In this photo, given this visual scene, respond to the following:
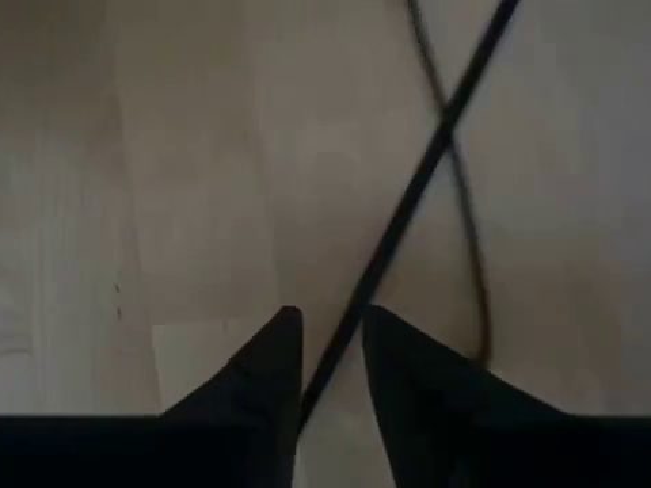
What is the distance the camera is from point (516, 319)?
0.12 meters

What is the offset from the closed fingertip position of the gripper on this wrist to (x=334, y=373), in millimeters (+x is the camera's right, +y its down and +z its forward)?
(-1, 17, 16)

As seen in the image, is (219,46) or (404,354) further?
(219,46)

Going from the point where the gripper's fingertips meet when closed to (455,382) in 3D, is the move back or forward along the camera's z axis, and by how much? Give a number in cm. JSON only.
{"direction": "back", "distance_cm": 4.2}

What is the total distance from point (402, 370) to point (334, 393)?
0.171ft

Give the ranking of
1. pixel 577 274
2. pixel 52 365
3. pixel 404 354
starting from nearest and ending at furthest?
pixel 404 354 → pixel 577 274 → pixel 52 365

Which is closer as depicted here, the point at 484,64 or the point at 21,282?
the point at 484,64

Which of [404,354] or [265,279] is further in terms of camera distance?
[265,279]

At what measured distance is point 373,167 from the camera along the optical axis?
4.88 inches

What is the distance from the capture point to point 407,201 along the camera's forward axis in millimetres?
123

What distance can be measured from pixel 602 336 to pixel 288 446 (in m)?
0.09

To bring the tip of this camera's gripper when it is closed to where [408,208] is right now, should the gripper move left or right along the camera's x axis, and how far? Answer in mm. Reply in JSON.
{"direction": "right", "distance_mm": 19}

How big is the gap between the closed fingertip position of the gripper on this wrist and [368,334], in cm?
1.0

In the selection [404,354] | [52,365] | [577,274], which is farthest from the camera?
[52,365]

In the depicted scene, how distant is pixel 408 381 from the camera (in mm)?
77

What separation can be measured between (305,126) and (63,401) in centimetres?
11.8

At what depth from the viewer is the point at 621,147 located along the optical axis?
4.55 inches

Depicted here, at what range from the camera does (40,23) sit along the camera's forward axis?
138mm

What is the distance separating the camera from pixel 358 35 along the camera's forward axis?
0.12 meters

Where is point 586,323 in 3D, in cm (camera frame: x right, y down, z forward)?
(6.8, 2.1, 11.7)

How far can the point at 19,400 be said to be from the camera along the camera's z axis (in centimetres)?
14.0

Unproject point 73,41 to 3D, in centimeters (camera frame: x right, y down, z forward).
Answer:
(-8.1, -6.5, 13.6)

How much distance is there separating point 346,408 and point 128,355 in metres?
0.07

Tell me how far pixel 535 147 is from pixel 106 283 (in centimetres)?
13.1

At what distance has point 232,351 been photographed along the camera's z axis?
0.428 ft

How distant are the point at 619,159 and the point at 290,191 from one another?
3.37 inches

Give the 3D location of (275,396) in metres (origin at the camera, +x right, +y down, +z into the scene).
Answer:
(-0.007, 0.022, 0.063)
